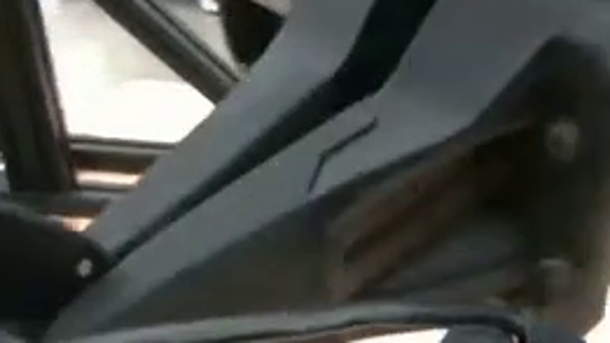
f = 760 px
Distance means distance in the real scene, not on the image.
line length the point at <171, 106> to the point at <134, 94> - 4 cm
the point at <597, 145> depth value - 9 cm
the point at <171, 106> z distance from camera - 68 cm
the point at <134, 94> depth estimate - 69 cm
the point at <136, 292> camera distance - 9 cm
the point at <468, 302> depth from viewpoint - 10 cm
